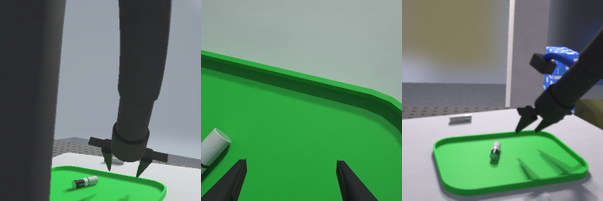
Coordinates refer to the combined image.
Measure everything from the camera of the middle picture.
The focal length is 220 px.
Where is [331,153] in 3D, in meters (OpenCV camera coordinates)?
(0.019, 0.034, 0.139)

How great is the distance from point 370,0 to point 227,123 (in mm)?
145

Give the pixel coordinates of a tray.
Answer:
(261, 130)

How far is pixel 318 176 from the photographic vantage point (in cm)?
13.6

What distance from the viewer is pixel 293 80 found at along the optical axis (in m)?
0.158

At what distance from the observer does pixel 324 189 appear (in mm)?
133

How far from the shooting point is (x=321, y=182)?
0.441 feet

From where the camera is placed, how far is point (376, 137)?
138 mm

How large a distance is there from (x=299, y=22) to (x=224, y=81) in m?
0.076

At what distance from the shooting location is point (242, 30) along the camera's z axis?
0.598 feet

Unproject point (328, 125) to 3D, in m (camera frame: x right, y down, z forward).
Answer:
(0.017, 0.016, 0.145)

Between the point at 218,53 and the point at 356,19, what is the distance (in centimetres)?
11.4

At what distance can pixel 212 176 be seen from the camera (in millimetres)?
145

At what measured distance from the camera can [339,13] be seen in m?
0.173
